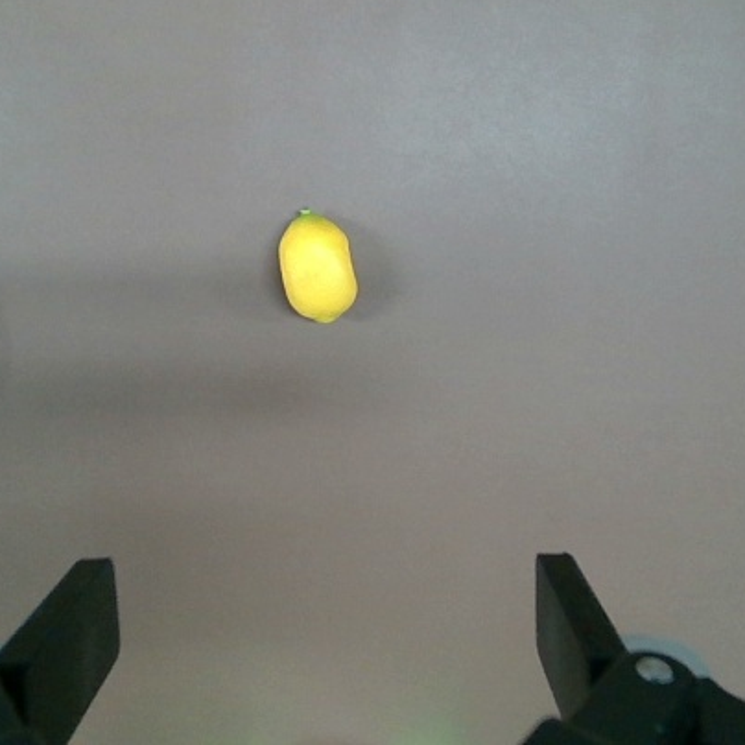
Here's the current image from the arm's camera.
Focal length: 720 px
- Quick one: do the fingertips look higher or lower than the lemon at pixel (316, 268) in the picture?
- Lower
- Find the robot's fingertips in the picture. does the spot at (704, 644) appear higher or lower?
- Lower
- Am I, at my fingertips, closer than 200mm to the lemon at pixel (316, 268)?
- Nope
